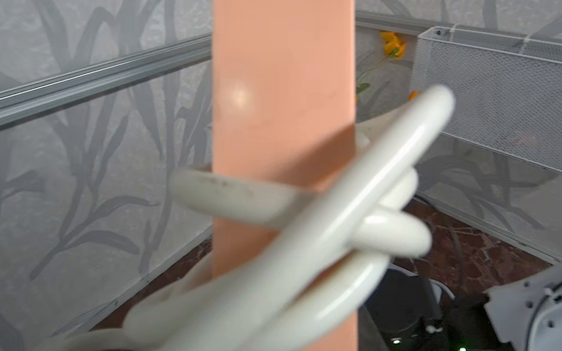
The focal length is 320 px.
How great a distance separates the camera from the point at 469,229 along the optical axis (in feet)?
2.396

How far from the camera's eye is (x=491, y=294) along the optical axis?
1.046ft

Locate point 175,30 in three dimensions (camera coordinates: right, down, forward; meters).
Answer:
(-0.182, -0.236, 0.535)

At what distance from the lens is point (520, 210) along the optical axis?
0.742m

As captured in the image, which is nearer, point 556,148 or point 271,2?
point 271,2

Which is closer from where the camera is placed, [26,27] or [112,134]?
[26,27]

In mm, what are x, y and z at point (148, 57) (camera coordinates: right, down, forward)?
(-202, -170, 480)

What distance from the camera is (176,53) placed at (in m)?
0.510

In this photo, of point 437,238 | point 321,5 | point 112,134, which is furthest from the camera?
point 437,238

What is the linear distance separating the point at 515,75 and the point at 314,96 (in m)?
0.724

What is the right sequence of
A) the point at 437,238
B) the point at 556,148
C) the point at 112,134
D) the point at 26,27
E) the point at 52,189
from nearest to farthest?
the point at 26,27, the point at 52,189, the point at 112,134, the point at 556,148, the point at 437,238

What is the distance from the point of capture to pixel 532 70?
57.9cm

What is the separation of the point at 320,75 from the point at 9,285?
616 millimetres

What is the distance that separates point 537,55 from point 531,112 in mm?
109

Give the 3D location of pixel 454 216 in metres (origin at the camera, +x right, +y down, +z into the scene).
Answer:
(0.407, 0.086, 0.761)

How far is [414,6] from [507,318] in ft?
2.042

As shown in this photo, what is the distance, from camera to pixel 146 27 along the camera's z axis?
0.498 metres

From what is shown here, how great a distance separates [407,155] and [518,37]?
2.292ft

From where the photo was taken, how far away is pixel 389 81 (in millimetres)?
806

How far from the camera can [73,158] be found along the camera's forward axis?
19.49 inches

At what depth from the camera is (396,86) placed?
0.800 metres

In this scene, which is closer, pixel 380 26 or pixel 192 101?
pixel 192 101

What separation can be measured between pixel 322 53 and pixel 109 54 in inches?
20.08
